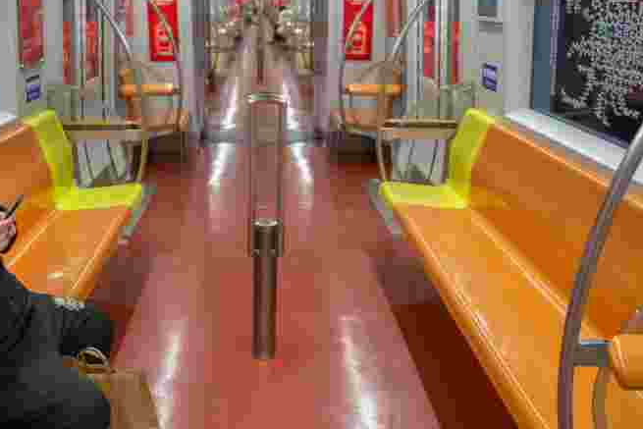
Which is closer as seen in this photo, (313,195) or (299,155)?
(313,195)

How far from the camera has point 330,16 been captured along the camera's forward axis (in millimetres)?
8800

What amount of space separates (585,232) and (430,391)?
0.94 meters

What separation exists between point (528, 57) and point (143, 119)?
87.4 inches

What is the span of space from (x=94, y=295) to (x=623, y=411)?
9.88 ft

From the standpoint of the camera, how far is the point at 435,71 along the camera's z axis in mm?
6896

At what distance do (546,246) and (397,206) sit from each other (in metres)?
1.23

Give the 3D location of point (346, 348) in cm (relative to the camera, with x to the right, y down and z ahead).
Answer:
(12, 65, 400)

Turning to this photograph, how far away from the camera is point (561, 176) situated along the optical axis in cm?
362

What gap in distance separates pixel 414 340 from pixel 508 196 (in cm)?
85

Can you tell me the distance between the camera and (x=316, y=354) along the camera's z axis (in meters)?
3.92

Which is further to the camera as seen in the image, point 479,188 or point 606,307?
point 479,188

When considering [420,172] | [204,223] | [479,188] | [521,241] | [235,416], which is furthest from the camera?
[420,172]

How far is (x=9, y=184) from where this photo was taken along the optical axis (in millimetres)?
3926

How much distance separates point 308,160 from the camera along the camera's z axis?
334 inches

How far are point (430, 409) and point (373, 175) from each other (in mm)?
4565

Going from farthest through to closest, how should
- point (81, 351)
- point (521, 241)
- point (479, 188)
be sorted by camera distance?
point (479, 188)
point (521, 241)
point (81, 351)

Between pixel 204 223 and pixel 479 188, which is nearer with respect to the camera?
pixel 479 188

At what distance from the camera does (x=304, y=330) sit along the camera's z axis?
421 centimetres

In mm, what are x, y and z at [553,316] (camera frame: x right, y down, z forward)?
(887, 393, 3244)

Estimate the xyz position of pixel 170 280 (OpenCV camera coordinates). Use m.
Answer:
(-0.89, 0.39, 4.85)

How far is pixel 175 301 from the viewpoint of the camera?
4.52m

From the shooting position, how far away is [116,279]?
485 cm
